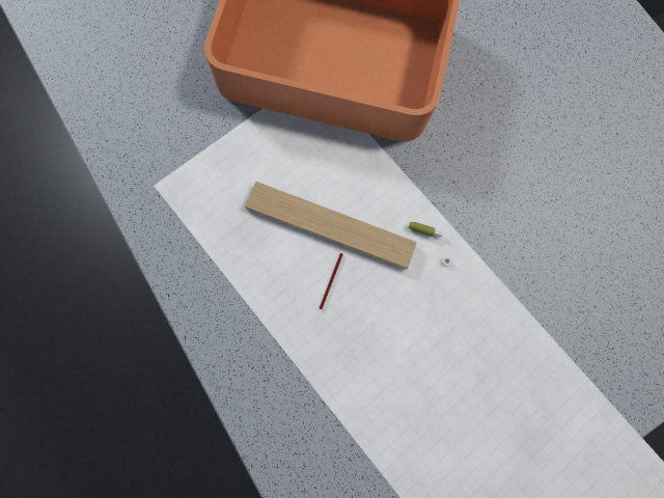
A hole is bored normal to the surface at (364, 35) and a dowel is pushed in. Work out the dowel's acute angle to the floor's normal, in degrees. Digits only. 0
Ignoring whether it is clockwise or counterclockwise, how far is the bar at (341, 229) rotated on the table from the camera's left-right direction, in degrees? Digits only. 21
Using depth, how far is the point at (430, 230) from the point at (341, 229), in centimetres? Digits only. 10
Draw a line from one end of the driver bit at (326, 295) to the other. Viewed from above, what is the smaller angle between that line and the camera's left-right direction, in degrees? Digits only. 69
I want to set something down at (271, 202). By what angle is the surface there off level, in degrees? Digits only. 0
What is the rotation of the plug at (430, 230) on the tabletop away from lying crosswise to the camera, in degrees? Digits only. 17
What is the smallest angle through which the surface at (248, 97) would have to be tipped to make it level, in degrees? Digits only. 90
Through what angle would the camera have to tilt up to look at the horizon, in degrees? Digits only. 77
